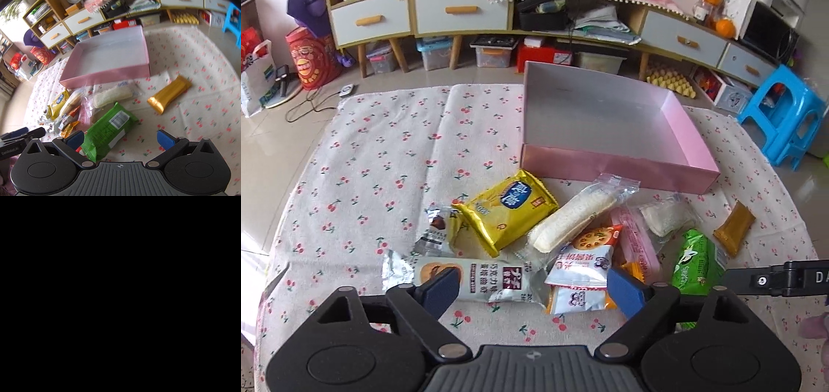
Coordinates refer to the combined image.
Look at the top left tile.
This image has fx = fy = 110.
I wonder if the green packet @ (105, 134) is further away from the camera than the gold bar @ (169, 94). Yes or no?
No.
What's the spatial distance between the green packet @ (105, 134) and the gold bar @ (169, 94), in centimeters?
Around 14.2 cm.
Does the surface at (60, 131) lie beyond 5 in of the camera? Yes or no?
Yes.
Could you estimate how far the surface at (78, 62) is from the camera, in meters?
Around 0.367 m.
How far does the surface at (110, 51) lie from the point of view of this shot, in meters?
Around 0.344 m.
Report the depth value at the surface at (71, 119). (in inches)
Around 8.9 in.
